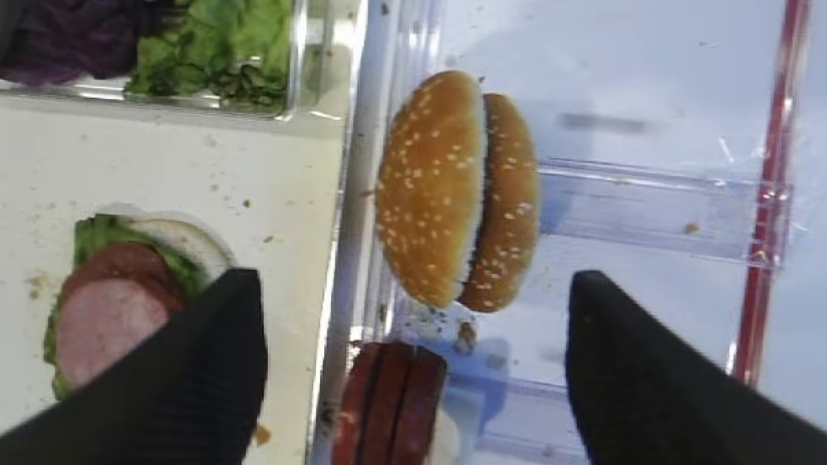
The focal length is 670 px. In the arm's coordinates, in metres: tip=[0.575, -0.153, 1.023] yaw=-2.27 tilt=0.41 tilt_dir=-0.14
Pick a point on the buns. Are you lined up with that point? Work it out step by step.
Buns: at (458, 187)
Where the gripper would land: (491, 218)
Gap right in the image ≈ -0.010 m
Gap up in the image ≈ 0.011 m
Image right, in the arm's axes = (cos(yaw), sin(yaw)) = (cos(-2.27), sin(-2.27)) = (-0.644, -0.765)
Image up, in the arm's axes = (-sin(yaw), cos(yaw)) = (0.765, -0.644)
Move = gap right × image right + gap up × image up = -0.010 × (-0.644, -0.765) + 0.011 × (0.765, -0.644) = (0.015, 0.001) m
Goal = tip + move = (0.575, -0.153) + (0.015, 0.001) = (0.590, -0.152) m
Distance to move = √(0.015² + 0.001²) = 0.015 m
Lined up (within 0.02 m)? 0.015 < 0.02, so yes
